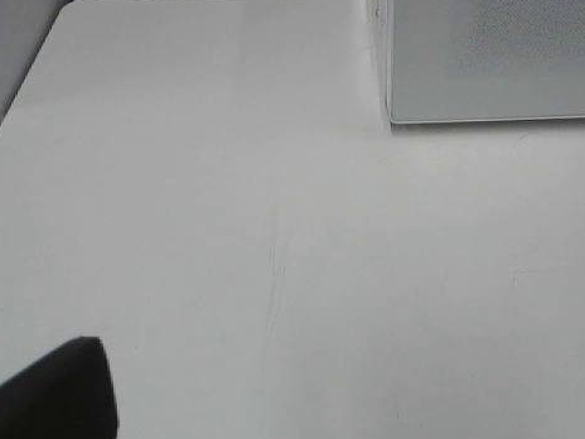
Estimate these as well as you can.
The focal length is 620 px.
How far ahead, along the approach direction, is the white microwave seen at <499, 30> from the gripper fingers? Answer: 38.5 centimetres
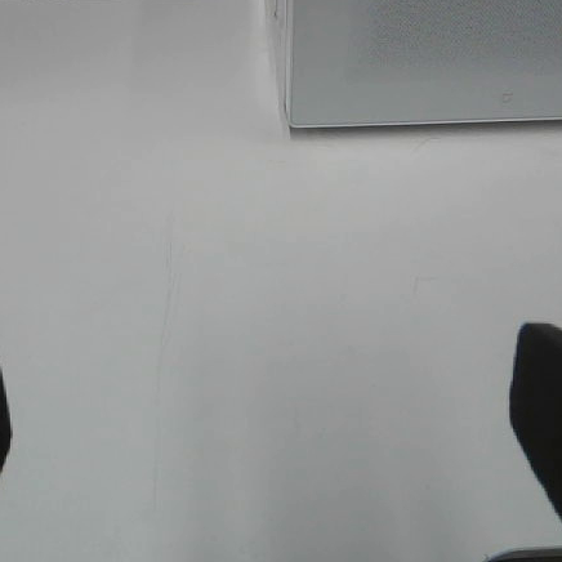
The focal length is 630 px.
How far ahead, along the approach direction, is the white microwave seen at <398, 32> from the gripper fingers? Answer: 36.6 centimetres
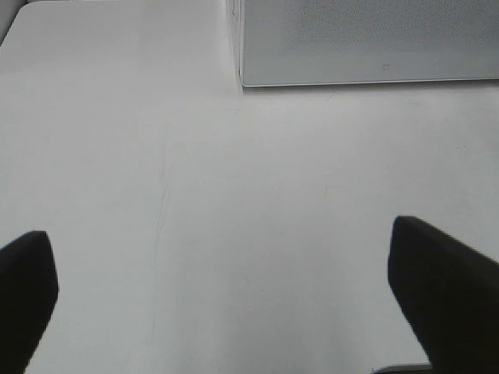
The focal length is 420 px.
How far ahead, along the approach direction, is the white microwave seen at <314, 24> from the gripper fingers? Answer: 36.7 centimetres
